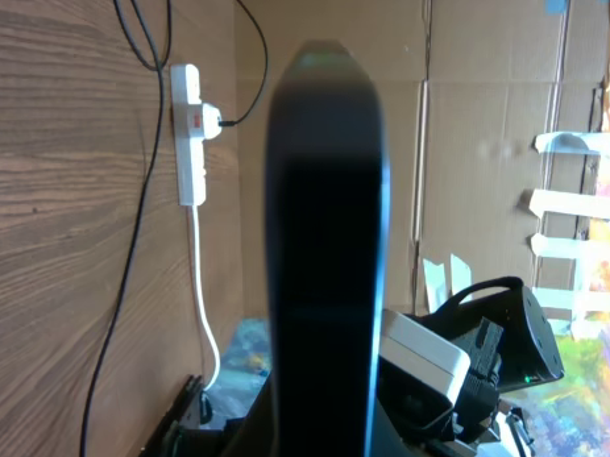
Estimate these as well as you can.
which farther the white socket near 186,140 vs the phone near 327,245: the white socket
the surface at 195,121 distance from lens: 616 mm
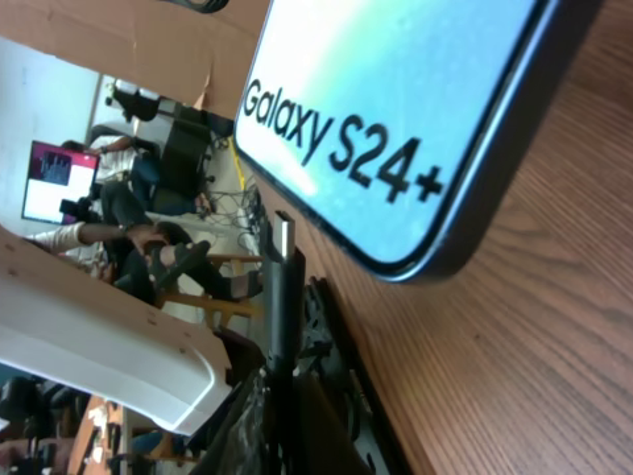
which farther the phone near 404,107 vs the surface at 611,453: the surface at 611,453
the surface at 212,170 distance from lens: 3612 mm
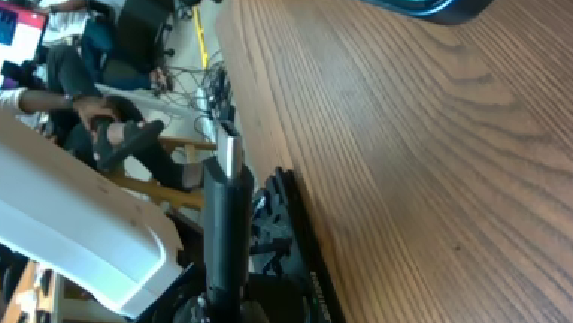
which farther the surface at 173,115 vs the surface at 87,205: the surface at 173,115
the charger near 227,202 distance from lens: 80 mm
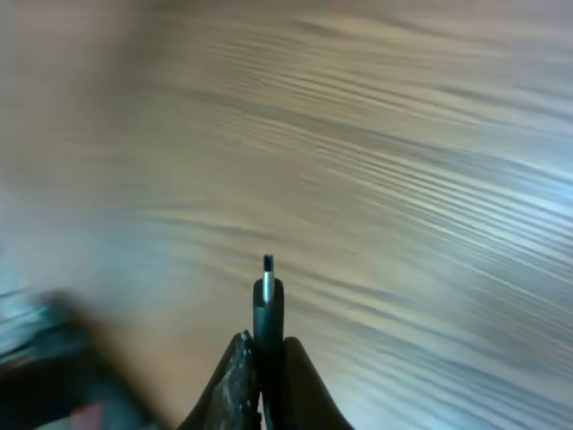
which farther the surface at 61,198 vs the surface at 309,38: the surface at 61,198
the surface at 350,384 distance from lens: 243 mm
